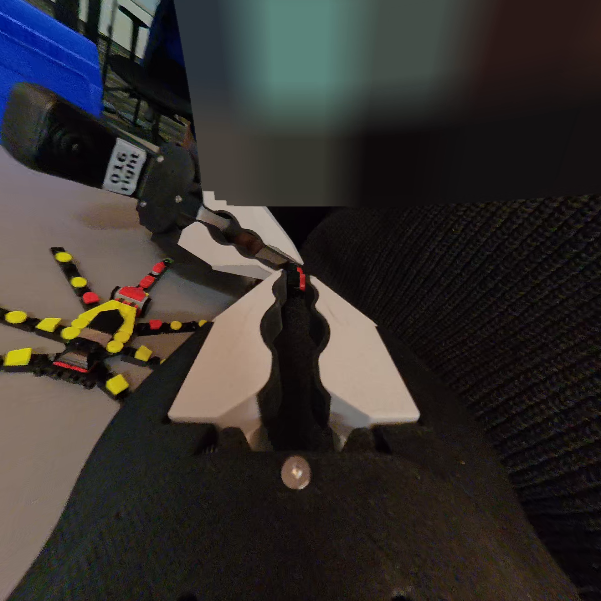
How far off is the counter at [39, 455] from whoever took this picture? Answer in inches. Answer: I'd estimate 4.8 inches.
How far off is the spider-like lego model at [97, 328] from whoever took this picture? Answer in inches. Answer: I'd estimate 6.2 inches.
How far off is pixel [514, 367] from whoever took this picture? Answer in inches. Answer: I'd estimate 4.2 inches.
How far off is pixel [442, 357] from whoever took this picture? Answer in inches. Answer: I'd estimate 5.5 inches.
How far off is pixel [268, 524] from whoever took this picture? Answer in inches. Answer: I'd estimate 1.7 inches.
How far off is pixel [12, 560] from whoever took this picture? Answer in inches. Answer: I'd estimate 3.9 inches.
